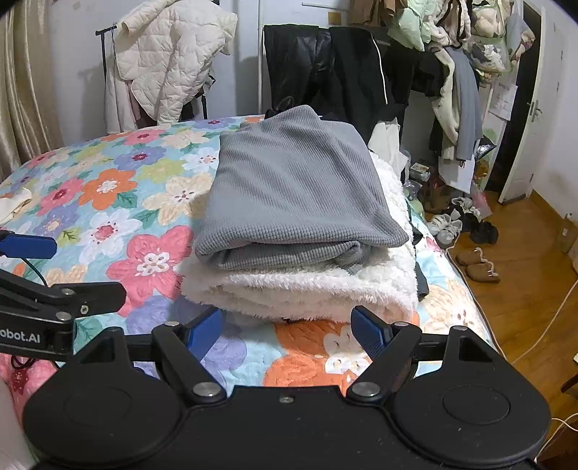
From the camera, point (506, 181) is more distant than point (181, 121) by fifty-one centimetres.
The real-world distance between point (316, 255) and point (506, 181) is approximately two hundred twenty-four centimetres.
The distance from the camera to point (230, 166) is thirty-one centimetres.
